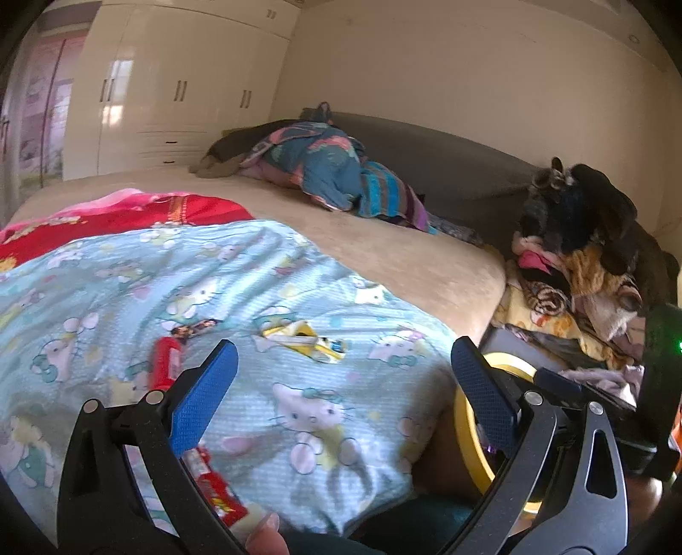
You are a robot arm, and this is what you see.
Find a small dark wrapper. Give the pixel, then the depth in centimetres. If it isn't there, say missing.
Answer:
[194, 329], 31.7 cm
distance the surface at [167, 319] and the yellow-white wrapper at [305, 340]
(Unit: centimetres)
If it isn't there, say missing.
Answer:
20.1
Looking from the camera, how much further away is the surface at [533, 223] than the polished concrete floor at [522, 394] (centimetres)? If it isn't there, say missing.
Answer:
missing
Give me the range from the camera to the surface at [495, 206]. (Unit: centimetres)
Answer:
135.3
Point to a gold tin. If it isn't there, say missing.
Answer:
missing
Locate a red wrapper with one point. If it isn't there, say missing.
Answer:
[164, 363]
